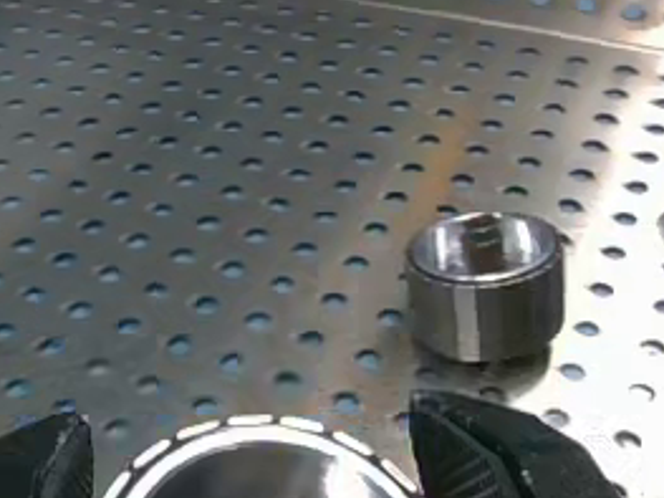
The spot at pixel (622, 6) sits 14 inches from the camera.
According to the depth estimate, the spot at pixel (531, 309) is 9 inches from the camera.
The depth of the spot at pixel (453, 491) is 4 inches.
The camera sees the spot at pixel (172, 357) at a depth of 10 inches.
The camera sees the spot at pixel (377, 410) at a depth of 9 inches.
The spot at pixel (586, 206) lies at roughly 11 inches from the camera.
